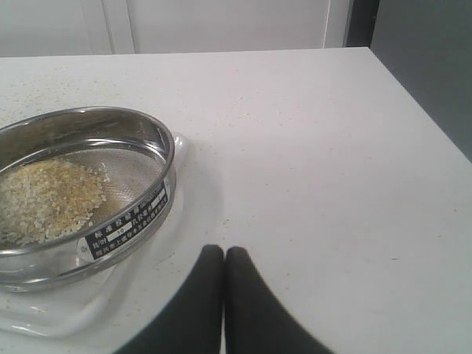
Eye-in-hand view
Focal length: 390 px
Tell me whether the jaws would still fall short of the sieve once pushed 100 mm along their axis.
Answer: yes
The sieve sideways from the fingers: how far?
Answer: left: 110 mm
